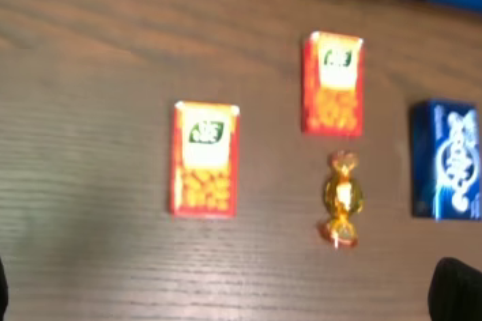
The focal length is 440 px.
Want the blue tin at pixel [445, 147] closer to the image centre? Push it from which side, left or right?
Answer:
Right
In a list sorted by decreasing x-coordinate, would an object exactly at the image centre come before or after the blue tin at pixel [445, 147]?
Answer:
After
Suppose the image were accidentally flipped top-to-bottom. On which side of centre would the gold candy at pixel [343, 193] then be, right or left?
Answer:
Right
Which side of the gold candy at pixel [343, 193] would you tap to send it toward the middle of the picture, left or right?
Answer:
Right
